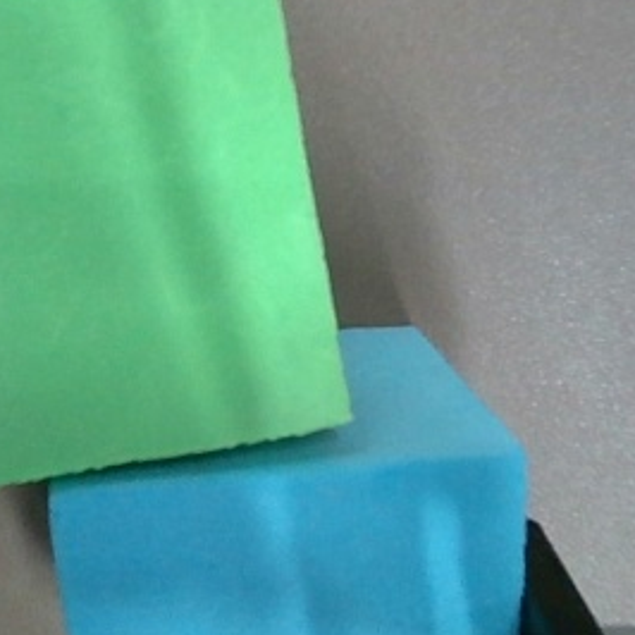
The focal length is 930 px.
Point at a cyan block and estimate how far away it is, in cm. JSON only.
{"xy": [301, 602], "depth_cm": 11.8}
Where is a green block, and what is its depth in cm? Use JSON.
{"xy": [46, 196], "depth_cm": 10.6}
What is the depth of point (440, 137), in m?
0.170
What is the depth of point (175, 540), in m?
0.115
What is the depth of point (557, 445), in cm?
18.1
